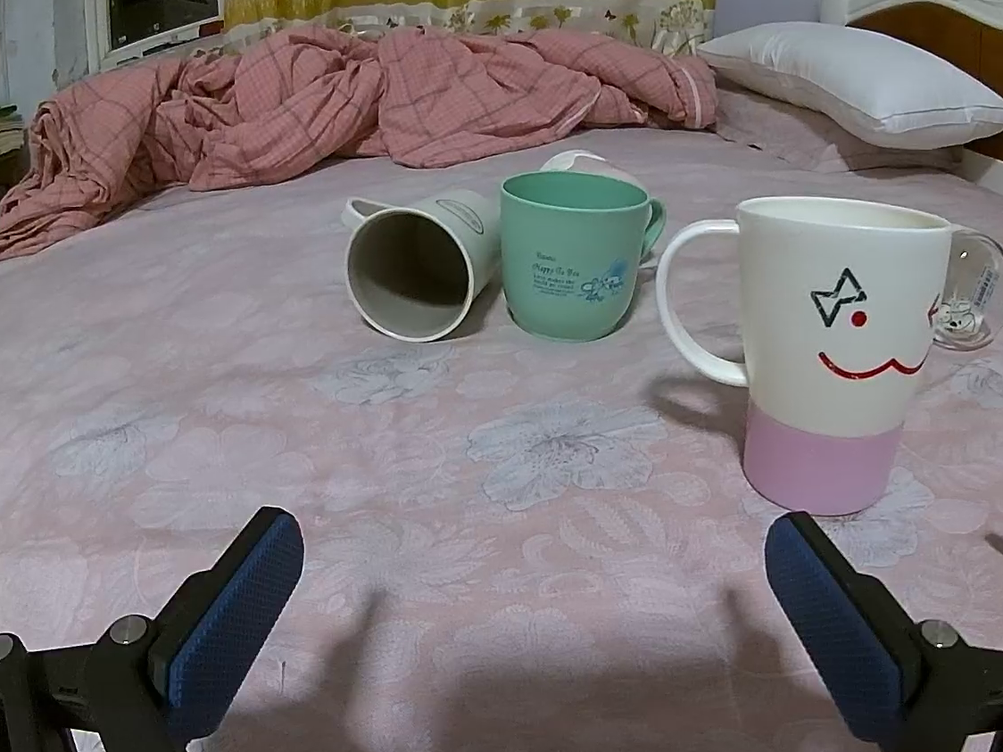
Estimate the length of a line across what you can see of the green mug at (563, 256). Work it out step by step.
True size ≈ 8.3 cm
Endpoints: (502, 256), (644, 256)
Size in pixels = 644 - 502 = 142 px
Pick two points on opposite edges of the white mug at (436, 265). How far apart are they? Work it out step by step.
True size ≈ 9.4 cm
Endpoints: (346, 271), (498, 262)
Size in pixels = √((498 - 346)² + (271 - 262)²) = 152 px
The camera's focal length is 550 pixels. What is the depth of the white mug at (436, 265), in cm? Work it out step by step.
Distance = focal length × true size / size in pixels = 550 × 9.4 / 152 = 34.0 cm
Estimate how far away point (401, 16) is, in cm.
106.7
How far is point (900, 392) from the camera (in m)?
0.151
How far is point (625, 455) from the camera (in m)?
0.216
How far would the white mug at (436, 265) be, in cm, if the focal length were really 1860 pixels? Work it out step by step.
Distance = focal length × true size / size in pixels = 1860 × 9.4 / 152 = 115.0 cm
